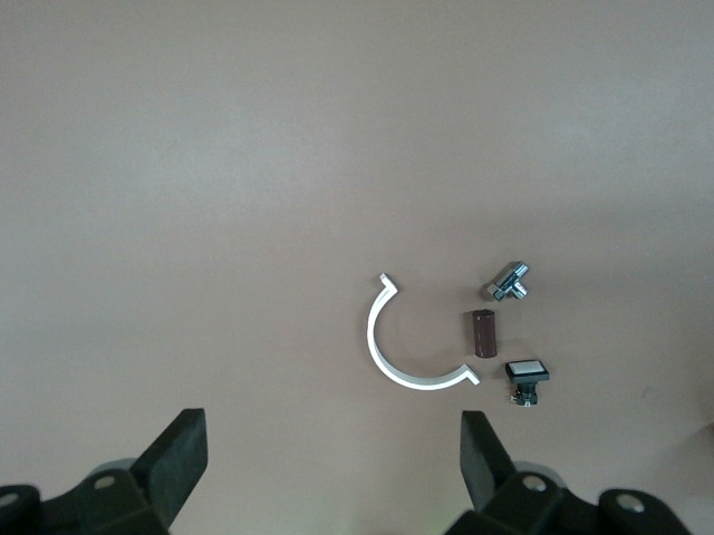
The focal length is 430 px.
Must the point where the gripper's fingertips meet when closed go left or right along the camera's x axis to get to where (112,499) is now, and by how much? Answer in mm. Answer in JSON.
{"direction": "left", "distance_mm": 46}

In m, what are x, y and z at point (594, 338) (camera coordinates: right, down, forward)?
(0.327, 0.092, 0.601)

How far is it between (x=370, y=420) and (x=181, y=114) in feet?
1.642

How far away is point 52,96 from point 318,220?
38.5cm

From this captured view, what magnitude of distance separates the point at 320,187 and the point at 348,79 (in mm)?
140

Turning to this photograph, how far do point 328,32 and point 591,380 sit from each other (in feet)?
1.940

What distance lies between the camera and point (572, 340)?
0.603 metres

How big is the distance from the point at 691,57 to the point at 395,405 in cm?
58.9

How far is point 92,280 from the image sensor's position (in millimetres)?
612

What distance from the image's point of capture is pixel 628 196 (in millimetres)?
562

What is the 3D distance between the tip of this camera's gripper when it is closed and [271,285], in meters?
0.456

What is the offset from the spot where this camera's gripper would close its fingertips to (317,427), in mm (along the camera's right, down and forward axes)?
(-54, 169, 480)

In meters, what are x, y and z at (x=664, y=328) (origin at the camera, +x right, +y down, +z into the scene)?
(0.422, 0.078, 0.595)

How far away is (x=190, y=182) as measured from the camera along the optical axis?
0.580 metres

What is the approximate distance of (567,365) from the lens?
61.0 cm

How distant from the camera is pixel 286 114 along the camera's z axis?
1.829ft

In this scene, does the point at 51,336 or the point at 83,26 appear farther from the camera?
the point at 51,336

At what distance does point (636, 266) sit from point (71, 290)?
2.590 ft

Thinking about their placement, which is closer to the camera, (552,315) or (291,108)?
(291,108)

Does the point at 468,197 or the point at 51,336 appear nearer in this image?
the point at 468,197

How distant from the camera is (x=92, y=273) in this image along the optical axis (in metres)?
0.610

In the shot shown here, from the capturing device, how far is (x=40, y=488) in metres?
0.682

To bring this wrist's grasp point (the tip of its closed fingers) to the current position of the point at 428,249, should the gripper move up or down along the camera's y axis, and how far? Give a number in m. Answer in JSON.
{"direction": "up", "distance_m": 0.094}

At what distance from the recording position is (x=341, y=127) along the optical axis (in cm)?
55.8

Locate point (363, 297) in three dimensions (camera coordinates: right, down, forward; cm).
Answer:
(0.4, 3.4, 60.2)
